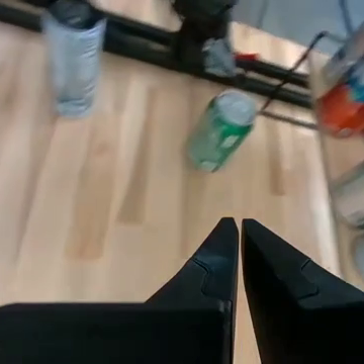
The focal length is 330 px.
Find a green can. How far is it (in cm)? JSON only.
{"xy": [220, 128], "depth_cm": 39.9}
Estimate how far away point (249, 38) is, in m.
0.671
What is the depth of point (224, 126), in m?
0.396
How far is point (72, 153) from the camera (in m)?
0.428
